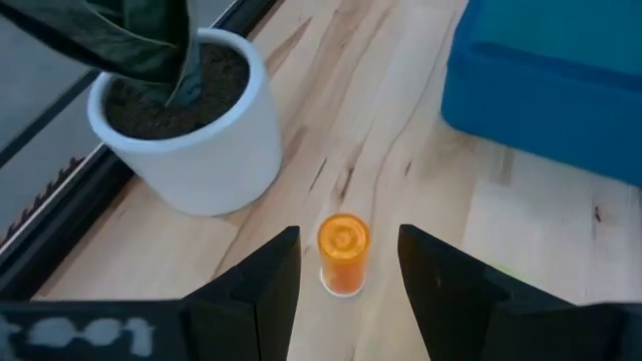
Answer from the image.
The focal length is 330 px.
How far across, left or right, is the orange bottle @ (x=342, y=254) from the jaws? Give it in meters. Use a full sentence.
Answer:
Measured sideways from the fingers, the position of the orange bottle @ (x=342, y=254) is 0.002m left.
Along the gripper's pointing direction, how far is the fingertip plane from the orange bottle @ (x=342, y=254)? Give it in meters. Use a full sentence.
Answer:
Projected onto the approach axis, the distance from the fingertips to the orange bottle @ (x=342, y=254) comes to 0.021m.
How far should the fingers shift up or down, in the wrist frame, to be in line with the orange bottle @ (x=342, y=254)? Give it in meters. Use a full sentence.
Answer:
Measured in the wrist cam image, the orange bottle @ (x=342, y=254)'s vertical distance from the end effector's aim line is 0.019m down.
